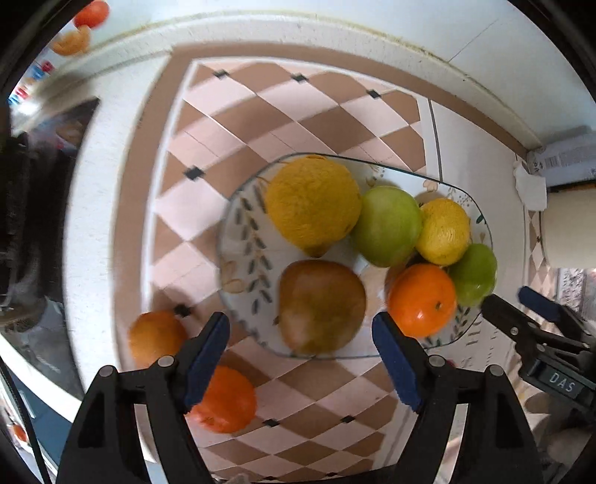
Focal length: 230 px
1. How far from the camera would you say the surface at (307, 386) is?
around 19.4 centimeters
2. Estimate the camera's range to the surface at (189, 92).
around 17.3 centimeters
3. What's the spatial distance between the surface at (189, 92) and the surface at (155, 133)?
around 5.6 centimeters
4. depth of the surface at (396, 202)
around 14.3 centimeters
